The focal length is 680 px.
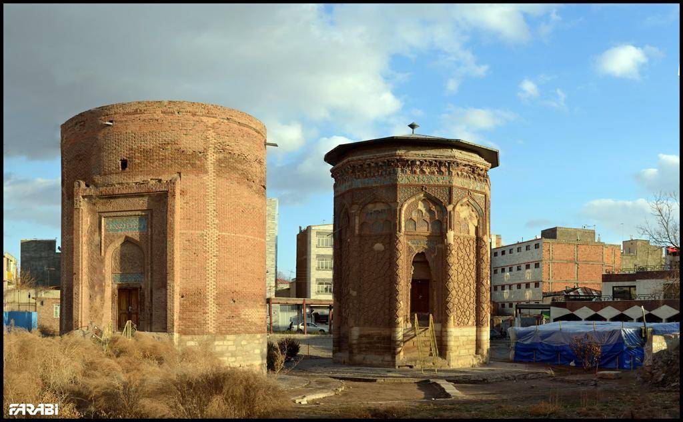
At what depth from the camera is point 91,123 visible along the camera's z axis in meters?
22.7

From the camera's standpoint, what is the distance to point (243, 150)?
23.3m

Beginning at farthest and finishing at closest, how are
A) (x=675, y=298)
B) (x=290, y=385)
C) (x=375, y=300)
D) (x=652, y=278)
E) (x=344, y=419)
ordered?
(x=652, y=278) → (x=675, y=298) → (x=375, y=300) → (x=290, y=385) → (x=344, y=419)

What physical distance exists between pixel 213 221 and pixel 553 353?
16.1 m

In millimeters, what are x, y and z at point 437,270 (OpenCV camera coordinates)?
(3864, 2380, 27062)

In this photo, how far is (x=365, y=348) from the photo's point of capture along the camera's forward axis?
88.6 ft

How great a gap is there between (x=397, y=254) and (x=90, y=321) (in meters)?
11.5

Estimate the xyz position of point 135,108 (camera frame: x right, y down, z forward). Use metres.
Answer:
(-6.75, -3.36, 22.08)

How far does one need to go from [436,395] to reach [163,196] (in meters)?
10.7

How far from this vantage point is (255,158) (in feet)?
78.5

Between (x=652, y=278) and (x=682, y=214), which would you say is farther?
(x=652, y=278)

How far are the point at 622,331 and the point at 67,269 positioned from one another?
21.2 metres

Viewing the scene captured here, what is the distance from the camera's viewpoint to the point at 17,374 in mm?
15352

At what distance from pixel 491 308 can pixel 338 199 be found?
1474 inches

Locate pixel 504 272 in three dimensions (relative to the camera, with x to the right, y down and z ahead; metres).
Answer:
(16.49, 6.20, 68.25)

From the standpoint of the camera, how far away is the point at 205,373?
14664 mm

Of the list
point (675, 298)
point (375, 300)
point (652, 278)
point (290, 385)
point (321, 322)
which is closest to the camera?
point (290, 385)

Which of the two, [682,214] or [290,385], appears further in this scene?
[290,385]

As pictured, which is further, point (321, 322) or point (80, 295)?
point (321, 322)

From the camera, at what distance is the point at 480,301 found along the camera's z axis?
27.5m

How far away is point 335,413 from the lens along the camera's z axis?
15258mm

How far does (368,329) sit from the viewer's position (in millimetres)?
26984

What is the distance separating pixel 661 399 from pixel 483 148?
564 inches
